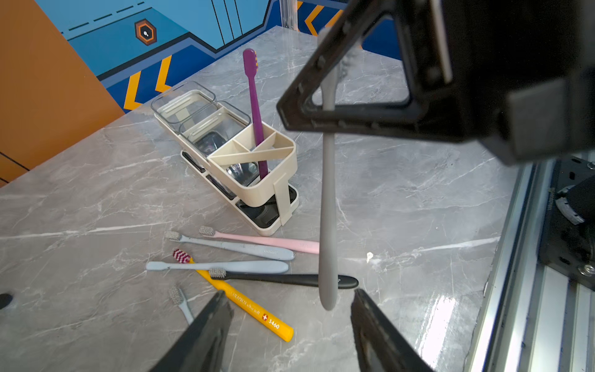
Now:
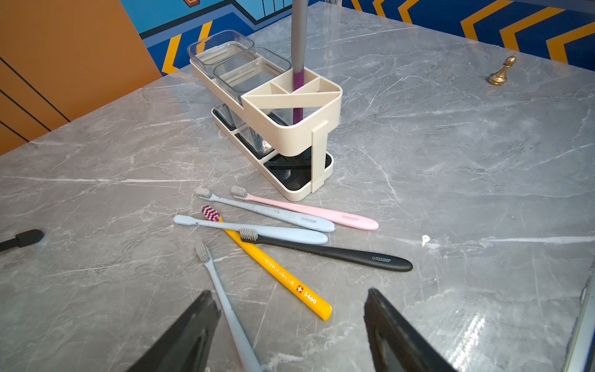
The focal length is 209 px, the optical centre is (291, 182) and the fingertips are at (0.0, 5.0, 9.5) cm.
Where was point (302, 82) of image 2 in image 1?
[262, 138]
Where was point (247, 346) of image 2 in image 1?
out of view
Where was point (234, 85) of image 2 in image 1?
[200, 136]
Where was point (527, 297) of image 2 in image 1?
[446, 296]
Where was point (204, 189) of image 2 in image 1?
[174, 233]
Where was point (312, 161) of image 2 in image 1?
[277, 200]
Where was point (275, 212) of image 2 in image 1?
[242, 247]
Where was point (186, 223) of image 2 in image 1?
[158, 268]
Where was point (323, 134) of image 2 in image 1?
[283, 182]
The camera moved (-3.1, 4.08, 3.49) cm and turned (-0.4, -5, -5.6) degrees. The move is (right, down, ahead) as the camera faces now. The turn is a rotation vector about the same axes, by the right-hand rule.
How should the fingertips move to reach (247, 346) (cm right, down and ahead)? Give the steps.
In image 1: out of view, so can't triangulate
Estimated depth ≈ 18.9 cm
Right of the camera ≈ -4.0 cm
Down from the camera ≈ 13.9 cm
Offset = (right, down, depth) - fingertips = (-4.0, 13.9, 18.9) - (0.0, 5.0, 9.5) = (-4.0, 8.9, 9.4) cm
Would closing now pinch that exact spot? no
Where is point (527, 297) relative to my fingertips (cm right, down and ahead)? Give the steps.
In image 1: (446, 296)
Lens distortion: small
Without the rotation = (446, 296) rotated by (0.4, 5, 5.6) degrees = (462, 319)
Parallax in x = 462 - 527 = -65 px
Pixels from centre = 462 - 291 = 171 px
Depth = (focal length × move right - pixels from centre × move ahead) / parallax = (209 × (-3.1) - 171 × 3.49) / (-65) = (-647.9 - 596.79) / (-65) = -1244.69 / (-65) = 19.1 cm
Right of the camera ≈ 21.7 cm
Down from the camera ≈ 9.9 cm
Offset = (right, down, depth) - fingertips = (21.7, 9.9, 19.1) - (0.0, 5.0, 9.5) = (21.7, 4.9, 9.6) cm
Would closing now pinch that exact spot? no
